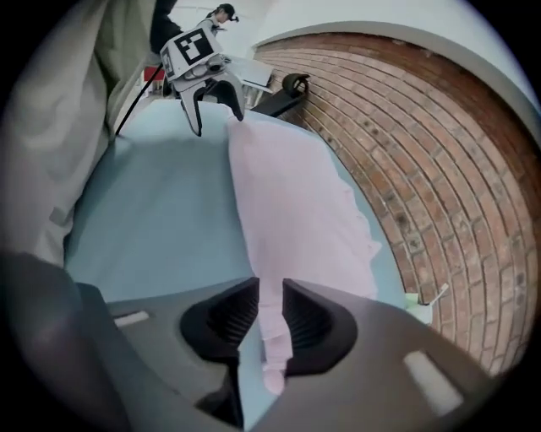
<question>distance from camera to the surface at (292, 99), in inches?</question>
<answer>about 22.0 inches</answer>
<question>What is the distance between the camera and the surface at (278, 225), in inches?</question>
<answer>about 7.4 inches</answer>
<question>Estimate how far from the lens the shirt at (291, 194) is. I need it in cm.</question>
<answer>about 23.4 centimetres</answer>
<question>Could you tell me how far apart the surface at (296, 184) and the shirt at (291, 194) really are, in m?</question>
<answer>about 0.025 metres</answer>
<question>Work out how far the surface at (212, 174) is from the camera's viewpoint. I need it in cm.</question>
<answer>about 21.4 centimetres</answer>
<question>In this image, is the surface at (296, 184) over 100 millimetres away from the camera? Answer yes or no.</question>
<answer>yes</answer>
